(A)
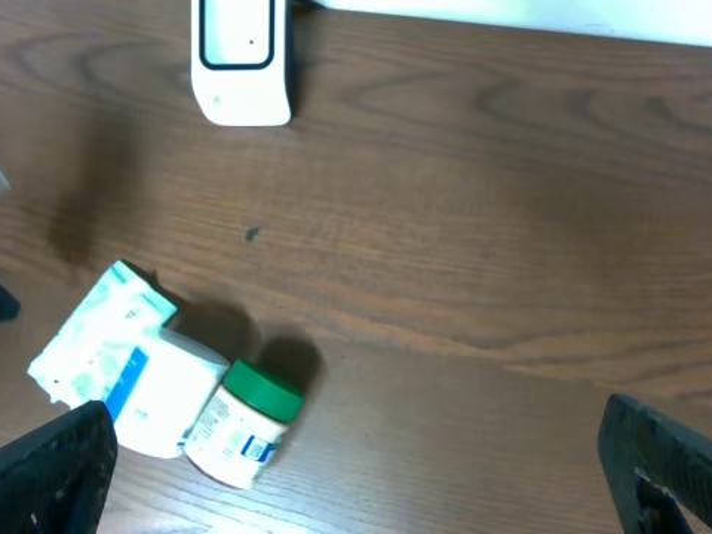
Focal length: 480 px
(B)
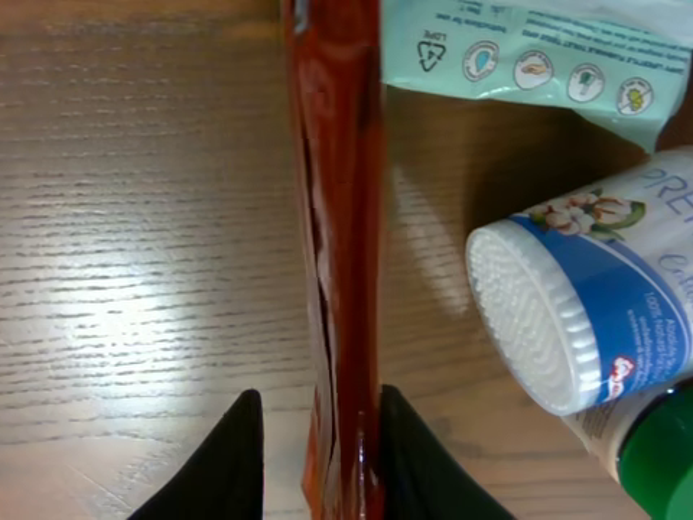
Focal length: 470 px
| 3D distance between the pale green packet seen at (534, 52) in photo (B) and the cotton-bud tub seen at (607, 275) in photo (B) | 7.5 cm |
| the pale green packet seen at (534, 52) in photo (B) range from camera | 15.7 cm |
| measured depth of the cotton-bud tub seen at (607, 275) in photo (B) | 15.1 cm |
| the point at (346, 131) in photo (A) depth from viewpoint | 48.8 cm |
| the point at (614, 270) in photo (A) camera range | 43.6 cm |
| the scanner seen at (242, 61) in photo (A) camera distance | 43.9 cm |
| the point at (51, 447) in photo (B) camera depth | 20.4 cm |
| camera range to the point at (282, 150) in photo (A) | 48.9 cm |
